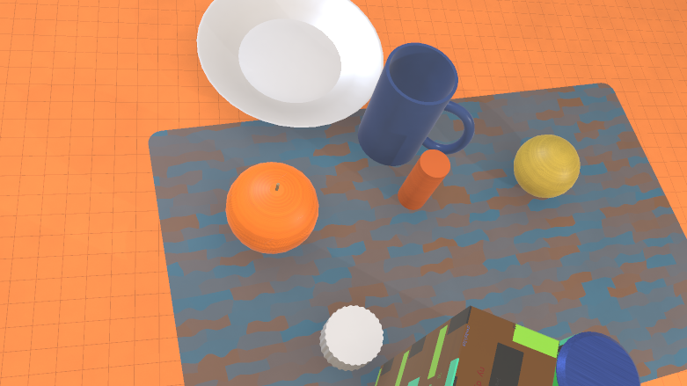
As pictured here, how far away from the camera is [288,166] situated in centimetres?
51.2

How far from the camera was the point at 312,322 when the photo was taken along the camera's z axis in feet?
1.711

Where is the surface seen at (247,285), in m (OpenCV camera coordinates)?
(-0.083, 0.080, 0.524)

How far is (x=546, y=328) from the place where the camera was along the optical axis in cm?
56.2

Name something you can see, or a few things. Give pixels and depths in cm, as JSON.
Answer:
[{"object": "ball", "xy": [546, 166], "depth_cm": 57.3}, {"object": "plate", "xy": [289, 51], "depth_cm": 63.6}, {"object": "cap", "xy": [351, 338], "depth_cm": 49.4}, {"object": "mug", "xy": [405, 117], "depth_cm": 52.7}]

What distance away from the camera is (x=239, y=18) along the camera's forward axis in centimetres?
63.3

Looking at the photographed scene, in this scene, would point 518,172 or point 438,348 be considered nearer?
point 438,348

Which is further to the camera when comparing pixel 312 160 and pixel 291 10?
pixel 291 10

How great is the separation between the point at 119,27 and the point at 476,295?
44.0 cm

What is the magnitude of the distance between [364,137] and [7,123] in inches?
12.77

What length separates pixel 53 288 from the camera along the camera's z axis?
492 millimetres

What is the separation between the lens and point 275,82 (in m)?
0.616

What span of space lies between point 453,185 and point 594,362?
236mm

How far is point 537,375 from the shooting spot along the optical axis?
328mm

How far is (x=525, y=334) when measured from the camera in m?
0.336

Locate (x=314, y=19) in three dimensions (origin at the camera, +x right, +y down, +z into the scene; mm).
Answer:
(-31, -188, 657)

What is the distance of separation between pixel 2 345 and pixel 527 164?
47.9 centimetres
